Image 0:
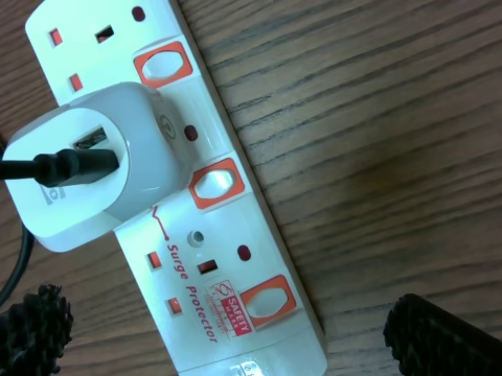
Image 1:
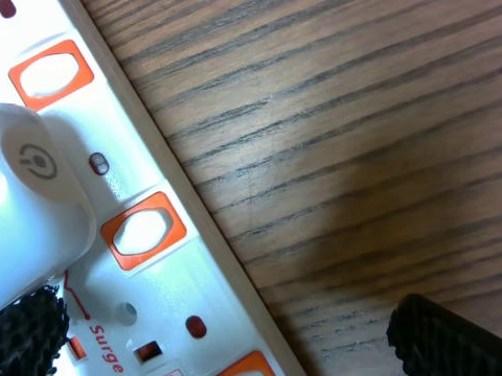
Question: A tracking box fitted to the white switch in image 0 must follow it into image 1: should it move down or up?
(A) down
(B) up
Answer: (A)

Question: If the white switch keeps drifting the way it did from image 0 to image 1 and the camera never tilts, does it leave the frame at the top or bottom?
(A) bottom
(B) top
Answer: (A)

